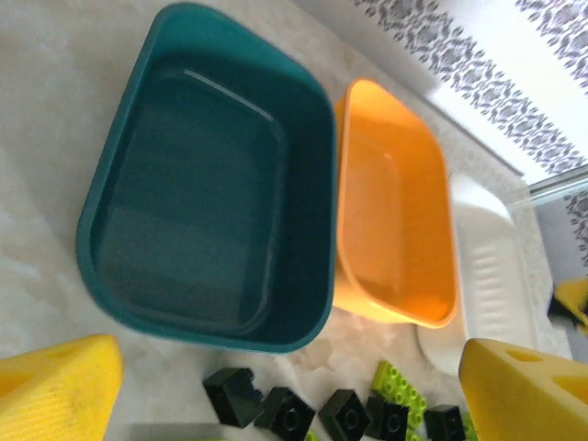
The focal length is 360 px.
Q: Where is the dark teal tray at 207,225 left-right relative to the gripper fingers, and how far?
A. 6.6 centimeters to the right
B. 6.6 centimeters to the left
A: B
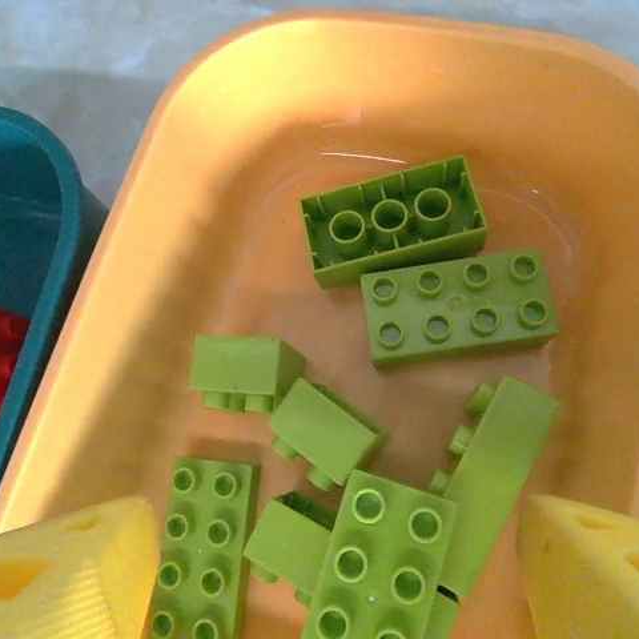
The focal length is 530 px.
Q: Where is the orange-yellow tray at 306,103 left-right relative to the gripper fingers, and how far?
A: 1.1 centimeters to the left
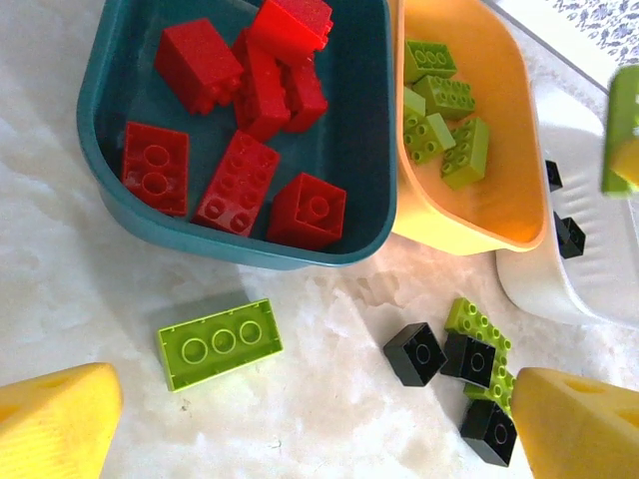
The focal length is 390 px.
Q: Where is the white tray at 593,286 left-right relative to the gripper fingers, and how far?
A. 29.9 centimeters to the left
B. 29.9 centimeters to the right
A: B
